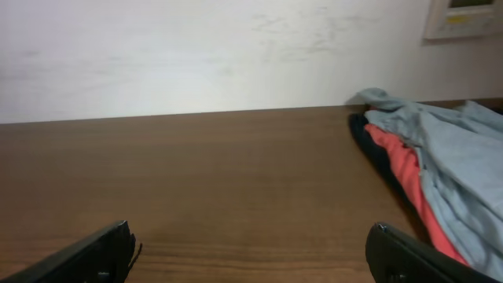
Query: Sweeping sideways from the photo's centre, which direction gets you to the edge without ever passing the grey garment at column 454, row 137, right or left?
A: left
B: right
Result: A
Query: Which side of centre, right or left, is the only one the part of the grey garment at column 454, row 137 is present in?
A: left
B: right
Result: B
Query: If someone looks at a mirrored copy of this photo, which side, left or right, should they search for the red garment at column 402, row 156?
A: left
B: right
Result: A
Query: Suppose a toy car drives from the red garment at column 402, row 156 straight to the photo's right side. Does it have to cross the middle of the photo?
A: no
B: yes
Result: A
